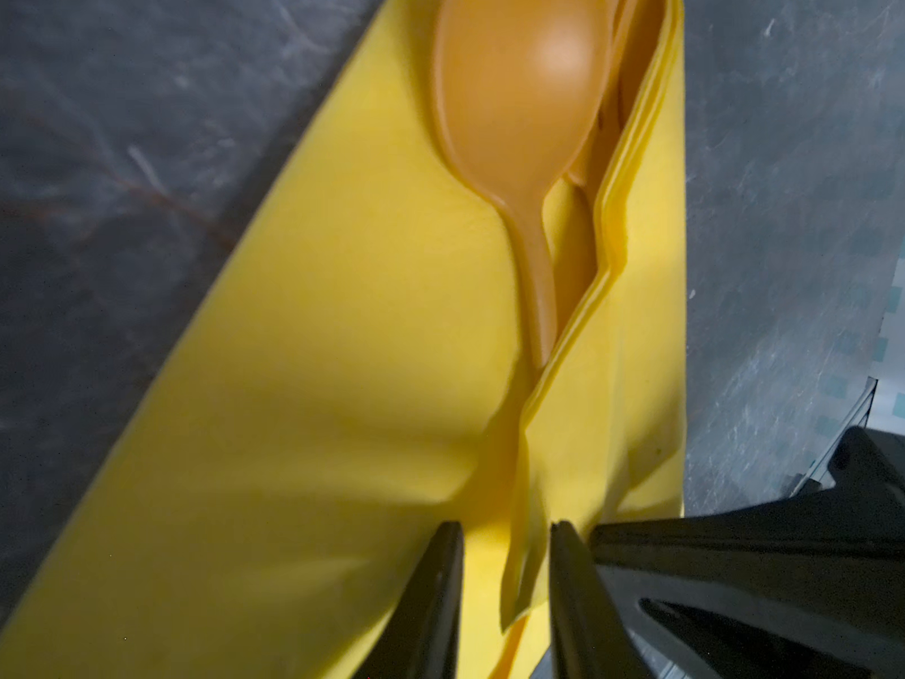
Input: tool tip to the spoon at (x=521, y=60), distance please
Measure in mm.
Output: 100
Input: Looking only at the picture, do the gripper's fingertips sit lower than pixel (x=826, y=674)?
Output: no
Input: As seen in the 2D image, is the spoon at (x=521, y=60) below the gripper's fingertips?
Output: no
